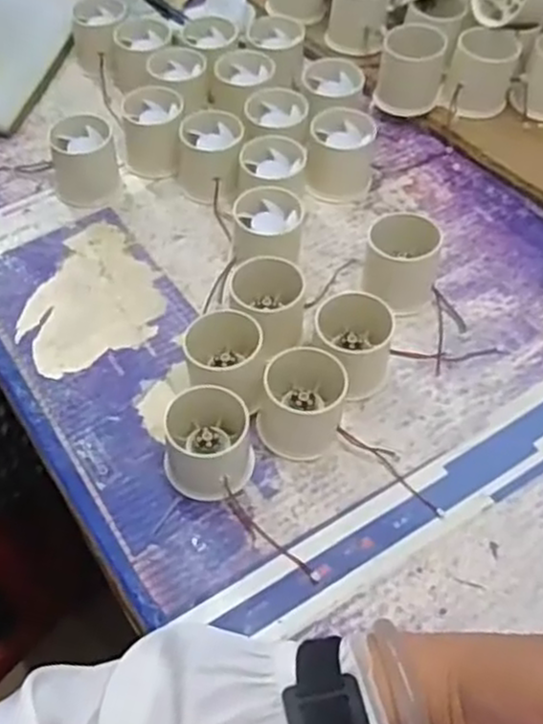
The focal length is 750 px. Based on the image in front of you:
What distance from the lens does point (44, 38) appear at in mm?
757

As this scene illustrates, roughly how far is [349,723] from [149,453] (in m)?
0.224

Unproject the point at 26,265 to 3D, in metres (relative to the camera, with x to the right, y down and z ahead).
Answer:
(-0.191, -0.074, 0.577)

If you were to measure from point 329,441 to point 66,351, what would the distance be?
0.653 feet

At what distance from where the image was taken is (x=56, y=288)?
1.862ft

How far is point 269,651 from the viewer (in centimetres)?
34.4

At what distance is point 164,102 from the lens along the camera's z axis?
0.651 metres

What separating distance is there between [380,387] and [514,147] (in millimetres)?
274

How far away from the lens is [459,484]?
474 mm

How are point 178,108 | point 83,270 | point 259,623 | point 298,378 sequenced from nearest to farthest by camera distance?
1. point 259,623
2. point 298,378
3. point 83,270
4. point 178,108

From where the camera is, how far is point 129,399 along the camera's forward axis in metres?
0.509

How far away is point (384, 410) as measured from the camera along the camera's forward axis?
1.659 ft

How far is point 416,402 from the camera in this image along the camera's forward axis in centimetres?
51.1

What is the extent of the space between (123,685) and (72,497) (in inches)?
5.92

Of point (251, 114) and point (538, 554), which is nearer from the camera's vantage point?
point (538, 554)

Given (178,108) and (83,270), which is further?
(178,108)

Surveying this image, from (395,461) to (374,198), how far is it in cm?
25.1

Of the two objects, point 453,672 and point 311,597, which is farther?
point 311,597

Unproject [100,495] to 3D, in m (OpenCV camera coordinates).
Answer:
(-0.108, 0.085, 0.459)

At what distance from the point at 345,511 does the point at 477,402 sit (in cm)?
12.3

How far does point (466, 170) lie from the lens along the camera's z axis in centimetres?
65.6

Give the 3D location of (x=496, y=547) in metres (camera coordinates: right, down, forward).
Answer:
(0.134, 0.112, 0.449)

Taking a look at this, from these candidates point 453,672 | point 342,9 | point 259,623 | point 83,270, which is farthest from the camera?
point 342,9
